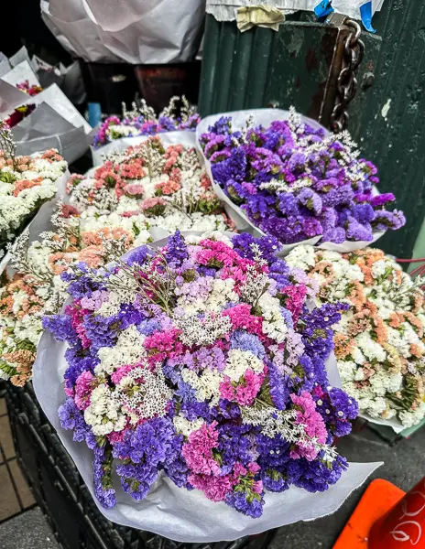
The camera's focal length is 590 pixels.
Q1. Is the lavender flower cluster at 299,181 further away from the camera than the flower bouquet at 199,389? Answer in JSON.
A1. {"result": true}

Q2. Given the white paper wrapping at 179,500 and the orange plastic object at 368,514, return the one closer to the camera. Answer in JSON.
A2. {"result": "white paper wrapping"}

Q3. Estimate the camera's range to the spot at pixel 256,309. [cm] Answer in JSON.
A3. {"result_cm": 66.6}

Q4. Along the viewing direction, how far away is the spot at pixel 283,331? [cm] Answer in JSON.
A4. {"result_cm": 64.8}

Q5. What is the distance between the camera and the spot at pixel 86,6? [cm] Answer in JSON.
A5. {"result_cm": 113.8}

